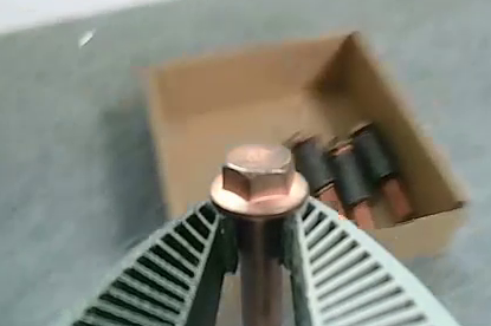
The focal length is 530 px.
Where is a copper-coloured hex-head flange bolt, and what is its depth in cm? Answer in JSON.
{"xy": [376, 160], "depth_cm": 33.9}
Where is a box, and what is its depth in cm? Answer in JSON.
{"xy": [260, 95], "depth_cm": 38.7}
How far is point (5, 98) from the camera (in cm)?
39.2
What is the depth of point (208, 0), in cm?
47.9
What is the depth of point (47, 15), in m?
0.45
